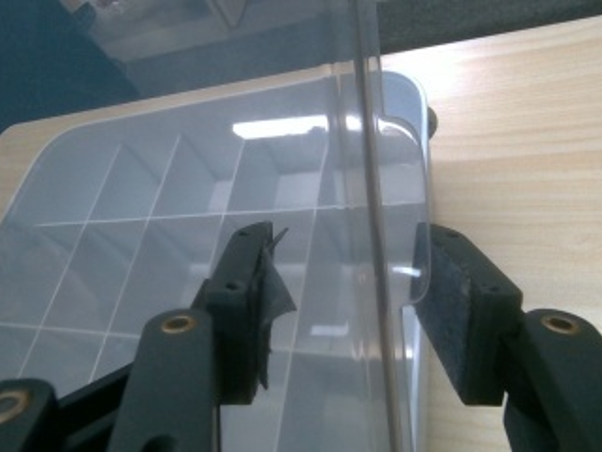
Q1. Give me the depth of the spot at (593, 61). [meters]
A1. It's 0.26 meters away.

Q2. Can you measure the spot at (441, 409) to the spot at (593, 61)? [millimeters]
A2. I'd say 238 millimeters.

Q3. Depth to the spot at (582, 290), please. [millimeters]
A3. Approximately 210 millimeters.

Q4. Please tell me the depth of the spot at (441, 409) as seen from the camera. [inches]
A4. Maybe 9 inches.

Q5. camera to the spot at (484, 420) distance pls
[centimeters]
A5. It's roughly 21 centimeters from the lens.

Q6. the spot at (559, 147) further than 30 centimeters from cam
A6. No.

